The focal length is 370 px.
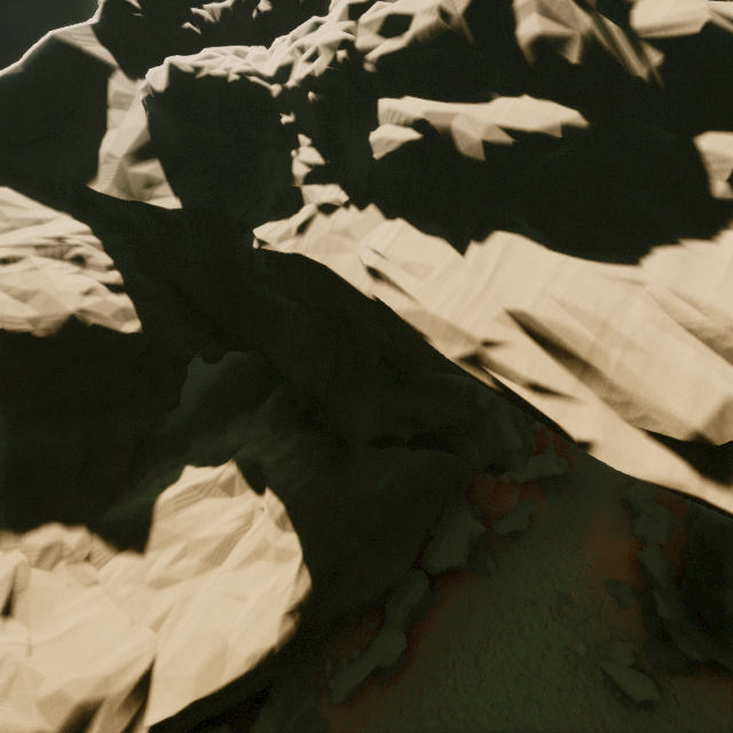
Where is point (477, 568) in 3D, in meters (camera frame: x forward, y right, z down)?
(17.84, 5.38, 9.84)

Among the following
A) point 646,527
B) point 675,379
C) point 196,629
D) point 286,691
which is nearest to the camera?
point 675,379

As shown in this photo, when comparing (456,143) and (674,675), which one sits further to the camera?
(674,675)

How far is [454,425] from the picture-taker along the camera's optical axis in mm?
12852

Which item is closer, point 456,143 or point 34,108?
point 456,143

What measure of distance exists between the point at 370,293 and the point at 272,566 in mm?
9188

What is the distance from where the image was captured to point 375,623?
14430 mm

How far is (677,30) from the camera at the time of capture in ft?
27.7

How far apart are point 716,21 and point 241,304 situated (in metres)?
17.0

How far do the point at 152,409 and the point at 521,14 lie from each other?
1704cm

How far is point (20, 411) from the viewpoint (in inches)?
461

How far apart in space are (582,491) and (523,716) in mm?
13923

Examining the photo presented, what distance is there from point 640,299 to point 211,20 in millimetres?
23146

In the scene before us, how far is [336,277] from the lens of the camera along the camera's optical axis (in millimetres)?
11586

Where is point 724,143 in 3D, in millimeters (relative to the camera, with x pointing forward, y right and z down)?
(8086, 7896, -4915)

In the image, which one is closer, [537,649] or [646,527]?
[537,649]

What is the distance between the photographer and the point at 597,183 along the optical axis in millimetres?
8773

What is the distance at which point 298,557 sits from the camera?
12.2 metres

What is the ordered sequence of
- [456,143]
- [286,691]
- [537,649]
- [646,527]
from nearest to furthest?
[456,143], [286,691], [537,649], [646,527]

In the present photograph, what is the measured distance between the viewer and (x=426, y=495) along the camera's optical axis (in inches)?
618

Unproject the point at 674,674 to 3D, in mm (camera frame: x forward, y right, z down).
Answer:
(14648, 12291, 12291)

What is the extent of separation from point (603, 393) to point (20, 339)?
16628 mm

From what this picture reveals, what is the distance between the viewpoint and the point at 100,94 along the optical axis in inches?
642
